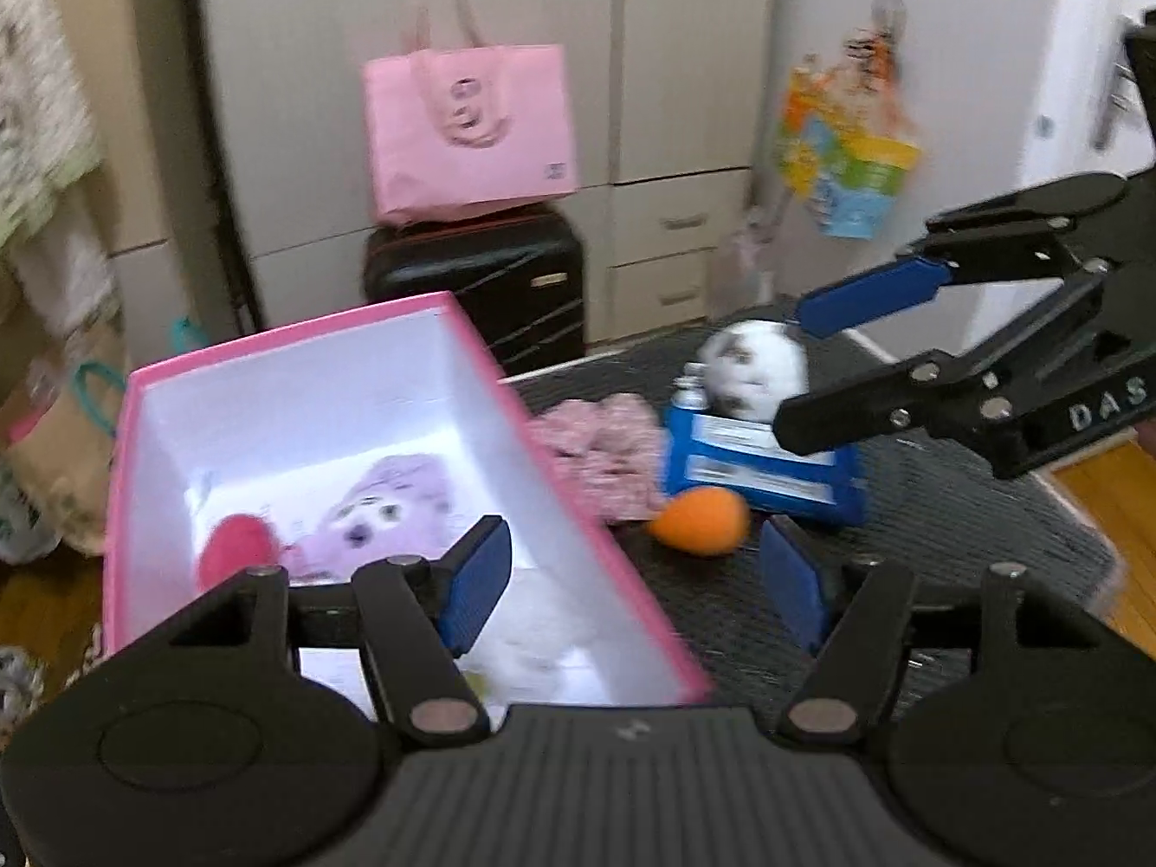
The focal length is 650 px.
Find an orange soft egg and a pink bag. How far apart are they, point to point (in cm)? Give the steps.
Orange soft egg: at (700, 521), depth ≈ 35.2 cm
Pink bag: at (470, 130), depth ≈ 91.9 cm
Difference across the image ≈ 54.0 cm
Depth difference = 91.9 - 35.2 = 56.7 cm
Distance = √(difference across the image² + depth difference²) = √(54.0² + 56.7²) = 78.3 cm
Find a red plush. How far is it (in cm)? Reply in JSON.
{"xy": [236, 550], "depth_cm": 28.5}
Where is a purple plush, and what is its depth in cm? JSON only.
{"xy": [388, 515], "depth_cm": 32.2}
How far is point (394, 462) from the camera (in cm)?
36.5
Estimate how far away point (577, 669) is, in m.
0.271
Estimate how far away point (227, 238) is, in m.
1.083
